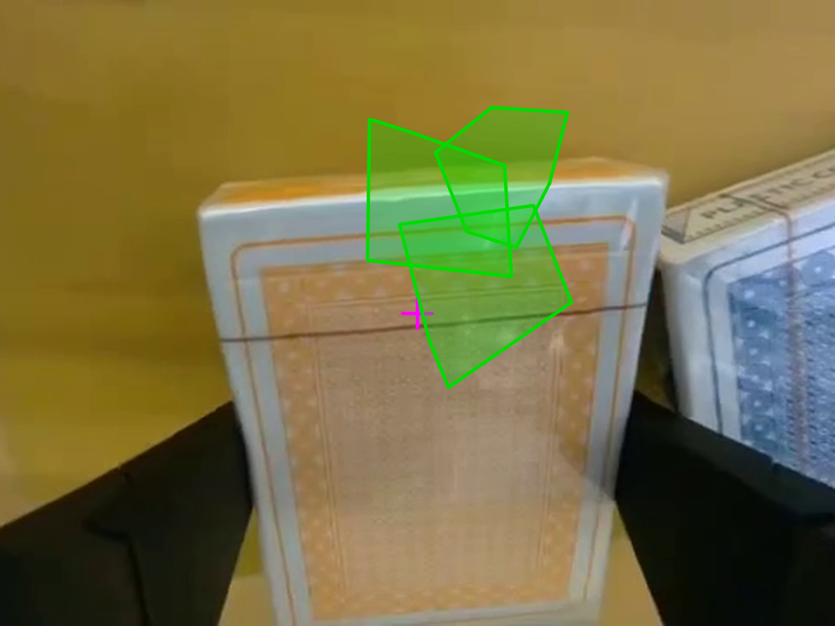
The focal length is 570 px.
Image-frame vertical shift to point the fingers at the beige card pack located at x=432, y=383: Up
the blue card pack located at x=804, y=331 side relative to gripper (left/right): Right
